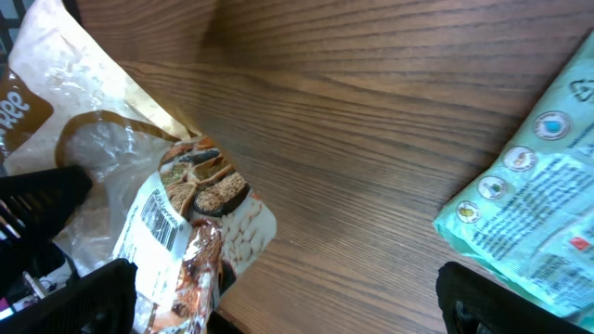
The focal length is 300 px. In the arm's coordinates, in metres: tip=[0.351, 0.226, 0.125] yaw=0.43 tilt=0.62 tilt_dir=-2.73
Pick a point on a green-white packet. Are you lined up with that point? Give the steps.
Green-white packet: at (516, 221)
Where the gripper would land, going straight down: (413, 153)
Offset right in the image ≈ 0.060 m
Offset up in the image ≈ -0.016 m
Image right, in the arm's axes = (cos(yaw), sin(yaw)) = (cos(0.43), sin(0.43)) = (0.909, 0.417)
Image up, in the arm's axes = (-sin(yaw), cos(yaw)) = (-0.417, 0.909)
Move = offset right × image right + offset up × image up = 0.060 × (0.909, 0.417) + (-0.016) × (-0.417, 0.909) = (0.061, 0.010) m
New position = tip + move = (0.351, 0.226) + (0.061, 0.010) = (0.412, 0.236) m
Length of the move = √(0.061² + 0.010²) = 0.062 m
Lined up (within 0.02 m)? 0.062 ≥ 0.02, so no
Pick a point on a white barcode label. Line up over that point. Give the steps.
White barcode label: at (151, 244)
Where the gripper would land, going straight down: (413, 153)
Offset right in the image ≈ -0.058 m
Offset up in the image ≈ -0.006 m
Image right, in the arm's axes = (cos(yaw), sin(yaw)) = (cos(0.43), sin(0.43)) = (0.909, 0.417)
Image up, in the arm's axes = (-sin(yaw), cos(yaw)) = (-0.417, 0.909)
Move = offset right × image right + offset up × image up = -0.058 × (0.909, 0.417) + (-0.006) × (-0.417, 0.909) = (-0.050, -0.030) m
New position = tip + move = (0.351, 0.226) + (-0.050, -0.030) = (0.301, 0.196) m
Length of the move = √((-0.050)² + (-0.030)²) = 0.058 m
Lined up already (within 0.02 m)? 0.058 ≥ 0.02, so no
